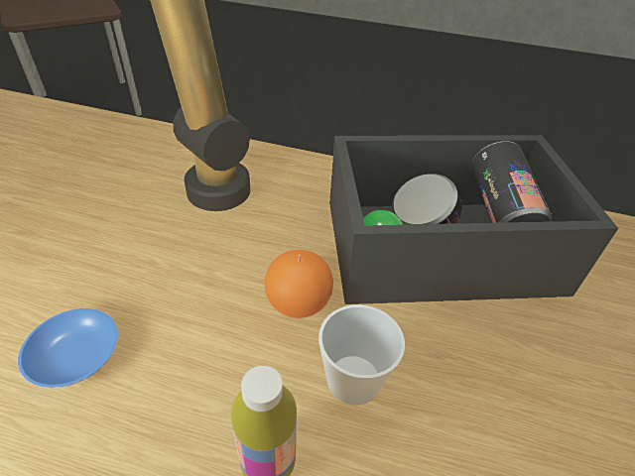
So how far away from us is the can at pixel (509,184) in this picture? 558 mm.
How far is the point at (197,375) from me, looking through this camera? 491 mm.
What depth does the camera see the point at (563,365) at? 519 mm.
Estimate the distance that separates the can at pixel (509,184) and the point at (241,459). 427 mm.
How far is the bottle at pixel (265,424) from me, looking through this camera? 342 mm.
